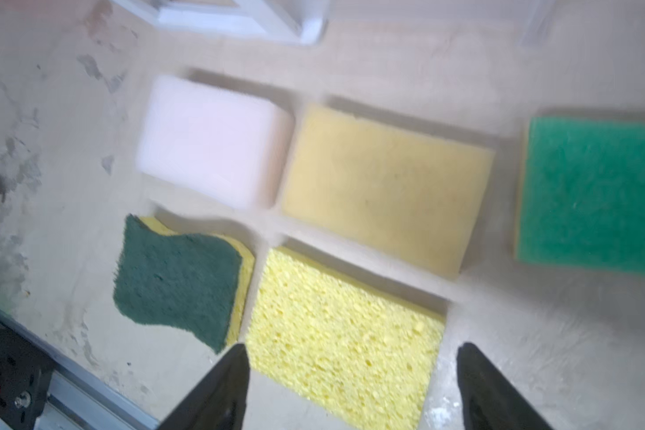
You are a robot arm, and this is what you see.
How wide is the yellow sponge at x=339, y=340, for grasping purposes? Something like 3.0 in.
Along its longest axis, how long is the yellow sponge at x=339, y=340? It measures roughly 4.8 in.
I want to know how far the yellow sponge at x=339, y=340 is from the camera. The depth is 7.5 in.
